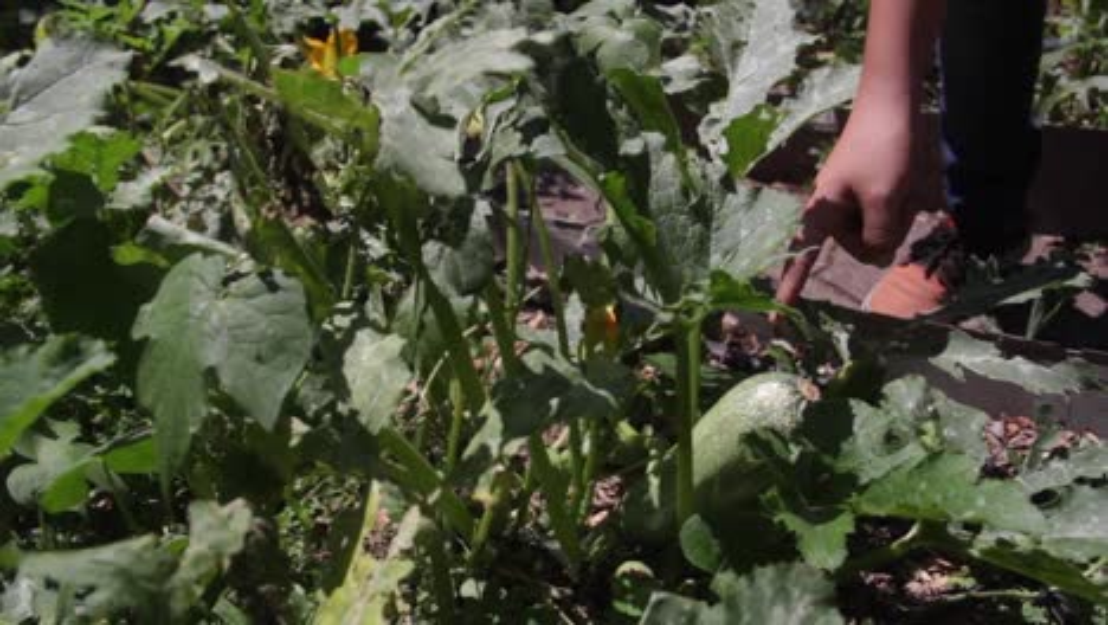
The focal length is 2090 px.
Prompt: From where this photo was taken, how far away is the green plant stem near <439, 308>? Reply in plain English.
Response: Around 1.64 meters.

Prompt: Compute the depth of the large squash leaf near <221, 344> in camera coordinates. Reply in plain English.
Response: Depth: 1.48 meters.

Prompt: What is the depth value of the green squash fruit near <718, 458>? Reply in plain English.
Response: 1.83 meters from the camera.

